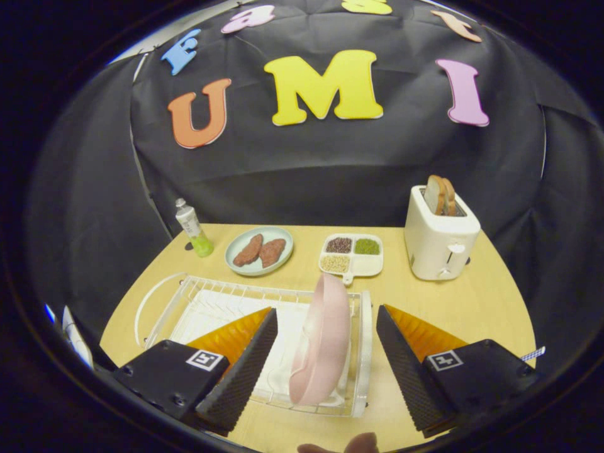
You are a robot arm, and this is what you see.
How much larger is the depth of pixel (232, 275) than that of pixel (287, 362)? Measure in millimeters.
233
How much larger is the depth of pixel (218, 298) than that of pixel (445, 227)? Measure in millimeters.
125
How much larger is the depth of pixel (234, 120) than that of pixel (352, 263)? Measure in millimeters.
105
How much larger is the depth of pixel (307, 201) than that of the small bottle near (192, 227)? Measure in millimeters.
173
